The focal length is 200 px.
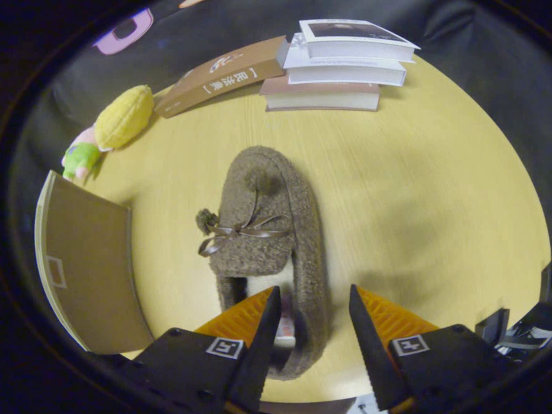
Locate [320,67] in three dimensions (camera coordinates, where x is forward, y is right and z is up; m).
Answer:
(0.213, 0.046, 0.220)

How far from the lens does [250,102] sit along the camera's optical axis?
0.313 m

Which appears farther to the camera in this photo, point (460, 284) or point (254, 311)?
point (460, 284)

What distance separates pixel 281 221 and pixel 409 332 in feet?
0.382

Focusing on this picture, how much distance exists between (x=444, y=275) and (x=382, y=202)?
118mm

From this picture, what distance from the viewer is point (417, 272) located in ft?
0.526

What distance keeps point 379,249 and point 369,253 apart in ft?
0.036

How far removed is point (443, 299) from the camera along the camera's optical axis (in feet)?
0.457

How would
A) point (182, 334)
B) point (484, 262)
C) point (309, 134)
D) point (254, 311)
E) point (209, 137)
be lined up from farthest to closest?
point (209, 137)
point (309, 134)
point (484, 262)
point (254, 311)
point (182, 334)

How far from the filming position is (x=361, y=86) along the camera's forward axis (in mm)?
221

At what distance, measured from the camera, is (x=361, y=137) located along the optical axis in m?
0.235

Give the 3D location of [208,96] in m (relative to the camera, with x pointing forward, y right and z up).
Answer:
(0.314, -0.137, 0.230)

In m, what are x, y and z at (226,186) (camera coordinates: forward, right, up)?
(0.183, -0.045, 0.022)

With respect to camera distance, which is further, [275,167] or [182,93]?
[182,93]

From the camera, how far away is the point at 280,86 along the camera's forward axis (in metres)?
0.257

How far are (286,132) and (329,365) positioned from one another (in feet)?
1.086

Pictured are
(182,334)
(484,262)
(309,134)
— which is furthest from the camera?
(309,134)

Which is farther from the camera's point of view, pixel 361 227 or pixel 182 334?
pixel 361 227

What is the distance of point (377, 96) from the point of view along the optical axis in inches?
8.61

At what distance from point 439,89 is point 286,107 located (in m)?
0.307

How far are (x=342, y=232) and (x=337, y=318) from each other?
0.101 meters

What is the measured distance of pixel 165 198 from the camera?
283 mm

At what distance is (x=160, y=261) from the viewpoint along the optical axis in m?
0.247
